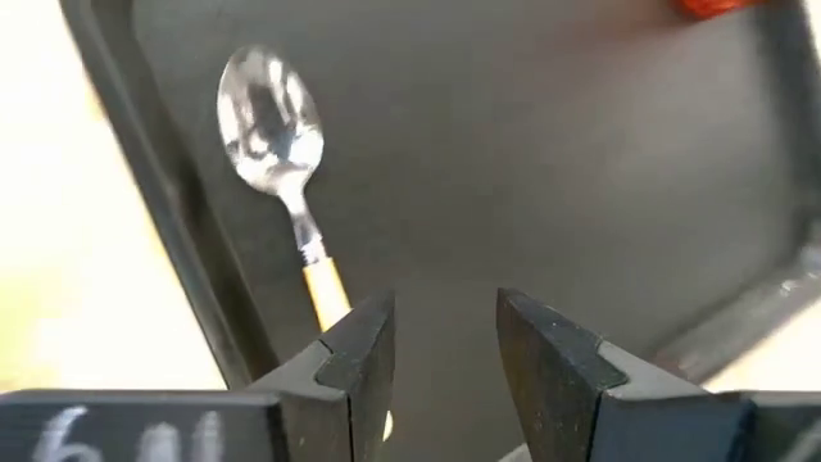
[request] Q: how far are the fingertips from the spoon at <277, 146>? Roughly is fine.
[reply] The fingertips are 12 cm from the spoon at <277, 146>.
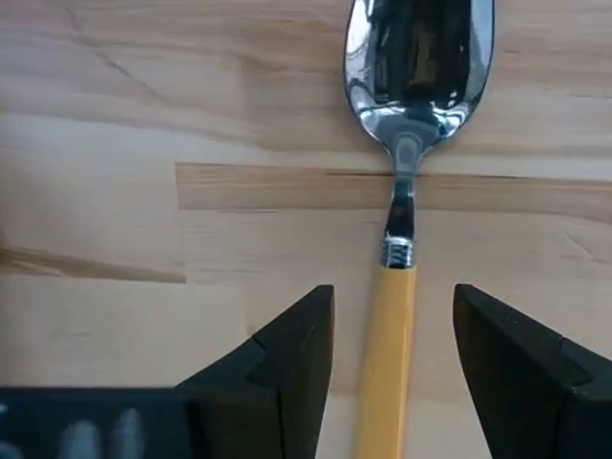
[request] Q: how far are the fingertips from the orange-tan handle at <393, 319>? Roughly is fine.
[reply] The fingertips are 3 cm from the orange-tan handle at <393, 319>.
